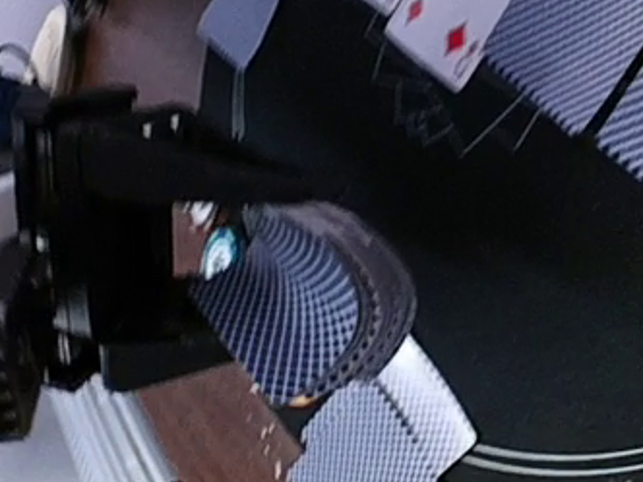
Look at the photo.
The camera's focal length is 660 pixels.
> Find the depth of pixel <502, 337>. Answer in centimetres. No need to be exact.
23 centimetres, roughly.
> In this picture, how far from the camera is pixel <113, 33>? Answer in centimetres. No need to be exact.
About 61 centimetres.
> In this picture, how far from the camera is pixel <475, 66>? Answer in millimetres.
Estimated at 250 millimetres.
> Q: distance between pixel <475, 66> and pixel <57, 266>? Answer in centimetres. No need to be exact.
Roughly 17 centimetres.
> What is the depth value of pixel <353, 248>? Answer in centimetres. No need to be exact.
Roughly 18 centimetres.
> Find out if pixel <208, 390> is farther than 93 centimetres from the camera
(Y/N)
N
